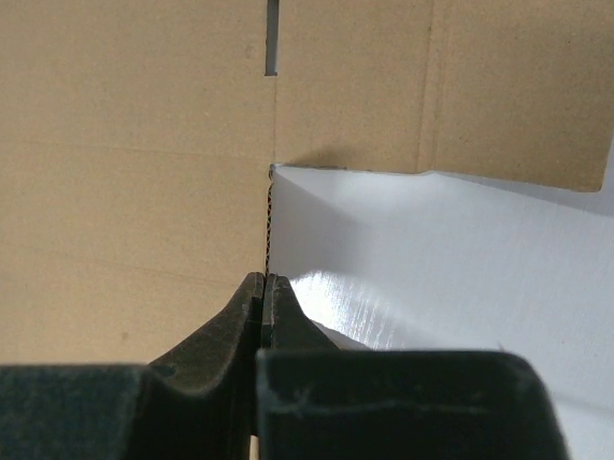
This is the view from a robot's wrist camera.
Does the surface at <540, 88> fall at a range of less than 6 cm from the camera? Write 1 for yes and 0 for no.
0
Tell me whether the surface at <383, 318> is closer to the camera than the surface at <462, 77>. Write 1 for yes and 0 for no.
0
How far into the scene is the surface at <557, 319>, counting from the camera?
Roughly 15.0 cm.
Could you estimate how far the surface at <179, 313> is from the camera?
Approximately 19.3 cm.
depth of the surface at <167, 287>
19.3 cm.
how far away is the surface at <540, 88> from the surface at <179, 313>
Approximately 15.3 cm.
